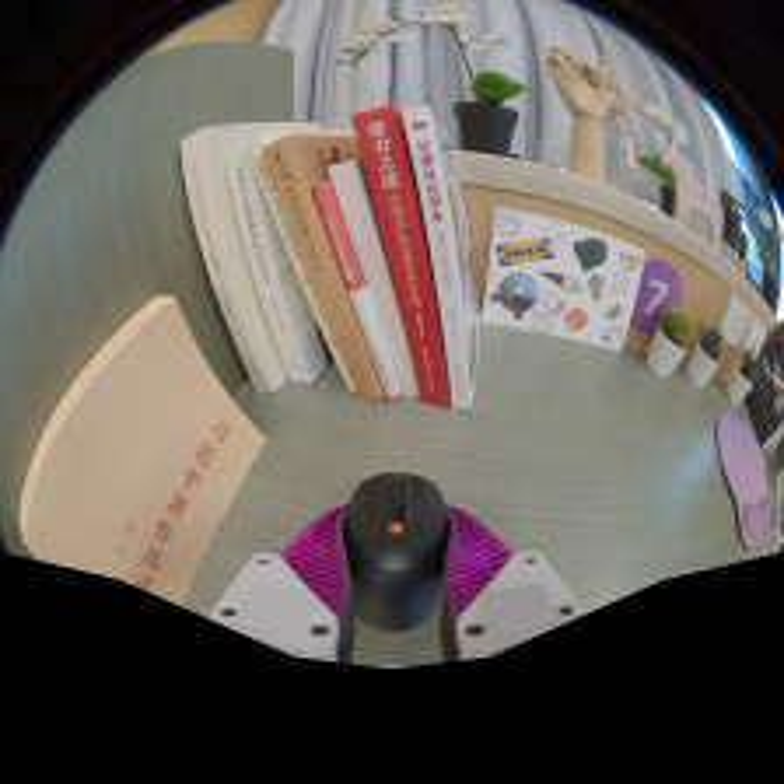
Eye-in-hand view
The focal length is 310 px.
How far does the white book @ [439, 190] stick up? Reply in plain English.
Its top is 0.22m up.
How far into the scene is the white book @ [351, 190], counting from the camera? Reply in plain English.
It's roughly 0.16m from the lens.
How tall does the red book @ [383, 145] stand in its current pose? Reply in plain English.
It's 0.23m tall.
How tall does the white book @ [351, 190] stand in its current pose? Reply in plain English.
Its top is 0.20m up.
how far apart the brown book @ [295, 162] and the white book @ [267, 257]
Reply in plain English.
It's about 0.09m.
